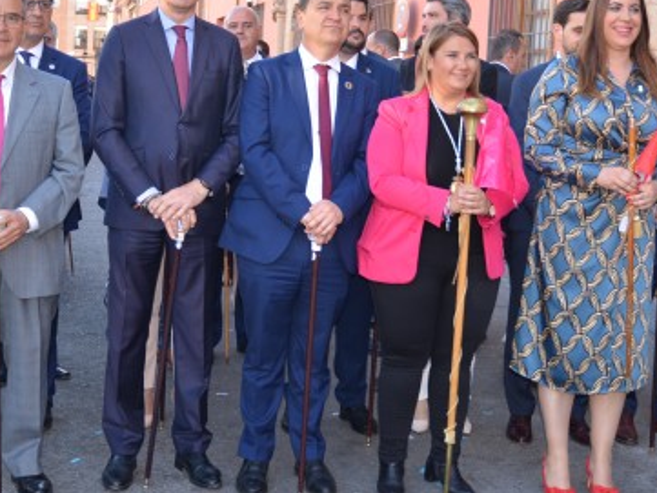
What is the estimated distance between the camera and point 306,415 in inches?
162

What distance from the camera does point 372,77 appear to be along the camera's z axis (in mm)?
4628

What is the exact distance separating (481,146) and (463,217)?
322 millimetres

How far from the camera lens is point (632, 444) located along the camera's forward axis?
509 cm

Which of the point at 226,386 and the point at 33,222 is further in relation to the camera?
the point at 226,386

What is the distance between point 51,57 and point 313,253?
7.25 feet

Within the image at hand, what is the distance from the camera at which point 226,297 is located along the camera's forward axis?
6340 mm

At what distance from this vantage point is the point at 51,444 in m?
4.61

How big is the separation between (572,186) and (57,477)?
7.89 feet

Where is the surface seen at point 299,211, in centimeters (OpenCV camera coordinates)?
(-11, -13, 397)

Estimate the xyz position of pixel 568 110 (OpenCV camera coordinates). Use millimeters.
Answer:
(965, -551, 4172)

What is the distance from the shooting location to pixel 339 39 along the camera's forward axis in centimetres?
413

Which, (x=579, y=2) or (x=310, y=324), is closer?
(x=310, y=324)

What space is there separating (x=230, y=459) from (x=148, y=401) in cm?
70

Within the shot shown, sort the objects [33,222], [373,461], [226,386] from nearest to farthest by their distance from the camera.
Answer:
[33,222] → [373,461] → [226,386]

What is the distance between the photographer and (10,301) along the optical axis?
3.93 metres

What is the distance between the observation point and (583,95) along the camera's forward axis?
13.7 feet

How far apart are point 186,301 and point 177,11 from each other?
119 cm

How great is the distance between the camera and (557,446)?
14.1 ft

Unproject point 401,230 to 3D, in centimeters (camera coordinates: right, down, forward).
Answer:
(28, -7, 403)

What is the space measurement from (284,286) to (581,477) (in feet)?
5.23

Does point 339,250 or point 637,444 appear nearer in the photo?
point 339,250

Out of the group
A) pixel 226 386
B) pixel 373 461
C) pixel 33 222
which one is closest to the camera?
pixel 33 222
